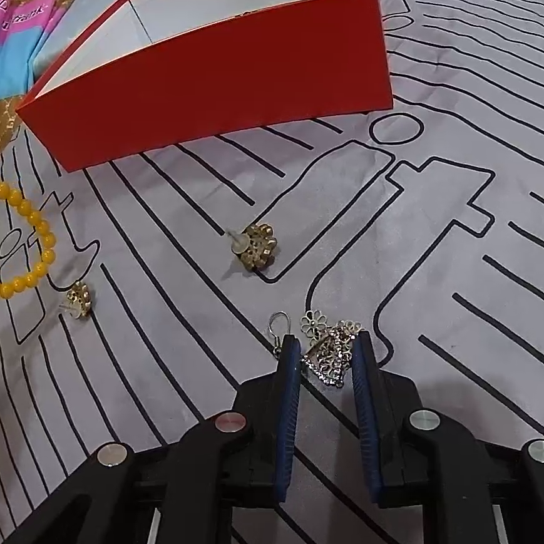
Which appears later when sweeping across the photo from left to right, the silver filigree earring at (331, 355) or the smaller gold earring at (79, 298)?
the silver filigree earring
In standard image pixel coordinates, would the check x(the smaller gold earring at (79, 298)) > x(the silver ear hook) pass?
no
